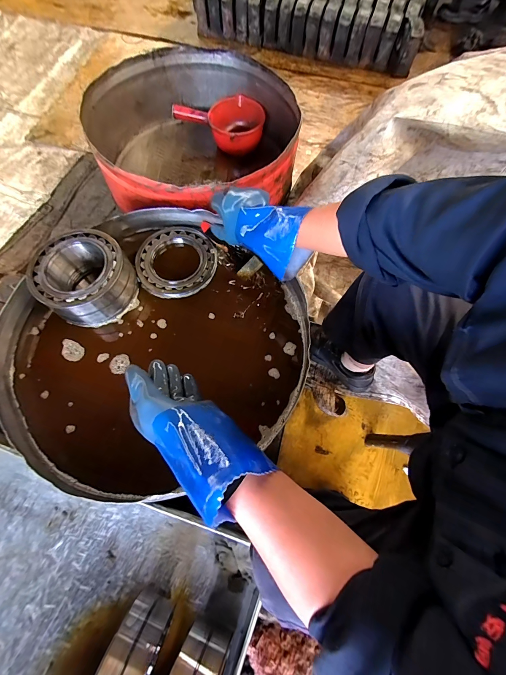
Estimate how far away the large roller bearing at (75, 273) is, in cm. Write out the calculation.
Opposite edges: (25, 278), (137, 279)
Physical size ≈ 22.6 cm
Size in the image = √((137 - 25)² + (279 - 278)²) = 112 px
Focal length ≈ 290 px
Distance = focal length × physical size / size in the image = 290 × 22.6 / 112 = 58.5 cm
